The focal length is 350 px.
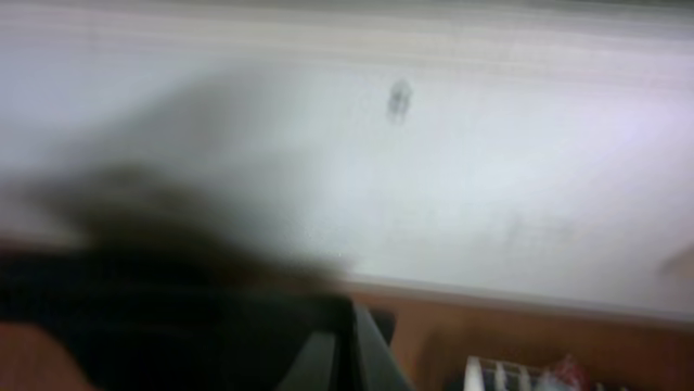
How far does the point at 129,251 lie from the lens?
1.755 ft

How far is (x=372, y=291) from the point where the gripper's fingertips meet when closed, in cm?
44.2

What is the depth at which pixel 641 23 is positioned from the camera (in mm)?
214

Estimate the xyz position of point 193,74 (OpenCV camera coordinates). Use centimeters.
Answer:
(-11.9, -9.5, 27.8)

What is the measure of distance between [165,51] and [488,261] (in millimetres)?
423

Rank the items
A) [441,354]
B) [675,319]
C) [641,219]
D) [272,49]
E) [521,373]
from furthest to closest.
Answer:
[675,319] → [441,354] → [521,373] → [641,219] → [272,49]

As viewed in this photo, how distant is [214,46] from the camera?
0.843ft

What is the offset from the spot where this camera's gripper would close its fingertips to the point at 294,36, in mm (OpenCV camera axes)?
(-34, -146, 151)

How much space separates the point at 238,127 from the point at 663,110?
0.34 metres

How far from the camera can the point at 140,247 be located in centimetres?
53.7

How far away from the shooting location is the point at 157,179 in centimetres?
39.9

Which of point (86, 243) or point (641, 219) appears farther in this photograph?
point (86, 243)

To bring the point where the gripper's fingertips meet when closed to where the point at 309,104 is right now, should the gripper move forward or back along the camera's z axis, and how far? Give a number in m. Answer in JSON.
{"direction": "forward", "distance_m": 0.193}

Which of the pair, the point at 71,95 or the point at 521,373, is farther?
the point at 521,373

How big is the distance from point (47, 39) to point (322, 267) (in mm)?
394

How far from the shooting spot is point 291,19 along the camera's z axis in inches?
9.33

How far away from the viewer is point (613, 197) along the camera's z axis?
1.090ft

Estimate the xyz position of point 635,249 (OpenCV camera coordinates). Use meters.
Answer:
(0.330, 0.062, 0.394)

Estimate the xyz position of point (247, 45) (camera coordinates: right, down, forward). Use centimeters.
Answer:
(-7.0, -10.8, 25.4)

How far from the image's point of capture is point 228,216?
44.3 cm

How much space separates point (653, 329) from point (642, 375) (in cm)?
7.5

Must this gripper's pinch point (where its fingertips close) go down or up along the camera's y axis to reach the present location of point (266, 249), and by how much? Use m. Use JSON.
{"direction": "down", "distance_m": 0.043}

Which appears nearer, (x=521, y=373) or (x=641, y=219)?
(x=641, y=219)

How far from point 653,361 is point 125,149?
2.315 ft

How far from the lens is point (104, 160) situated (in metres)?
0.38

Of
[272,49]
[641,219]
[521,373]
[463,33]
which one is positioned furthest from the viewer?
[521,373]

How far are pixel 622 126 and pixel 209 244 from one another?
0.49m
